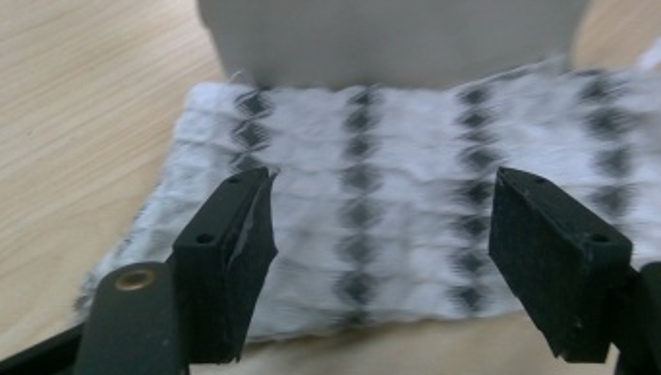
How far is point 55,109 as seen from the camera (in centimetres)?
16.9

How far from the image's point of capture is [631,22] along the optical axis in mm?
185

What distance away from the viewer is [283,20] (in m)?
0.13

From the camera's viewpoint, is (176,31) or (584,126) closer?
(584,126)

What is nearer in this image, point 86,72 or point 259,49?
point 259,49

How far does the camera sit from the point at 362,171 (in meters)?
0.12

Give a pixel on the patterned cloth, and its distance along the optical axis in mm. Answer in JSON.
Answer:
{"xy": [416, 201], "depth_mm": 112}

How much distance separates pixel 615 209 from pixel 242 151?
117 millimetres

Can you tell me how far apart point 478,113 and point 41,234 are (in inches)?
5.98

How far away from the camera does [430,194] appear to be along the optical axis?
0.11 meters

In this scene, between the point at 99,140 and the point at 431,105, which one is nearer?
the point at 431,105

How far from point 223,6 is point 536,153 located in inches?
4.00

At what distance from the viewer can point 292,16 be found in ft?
0.41

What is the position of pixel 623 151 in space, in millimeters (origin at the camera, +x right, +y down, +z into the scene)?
(101, -12, 141)

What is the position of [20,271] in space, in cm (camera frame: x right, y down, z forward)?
(-10.1, 2.7, 14.0)

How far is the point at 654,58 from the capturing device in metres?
0.17

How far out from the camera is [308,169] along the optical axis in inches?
4.64

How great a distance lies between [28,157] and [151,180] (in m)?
0.05
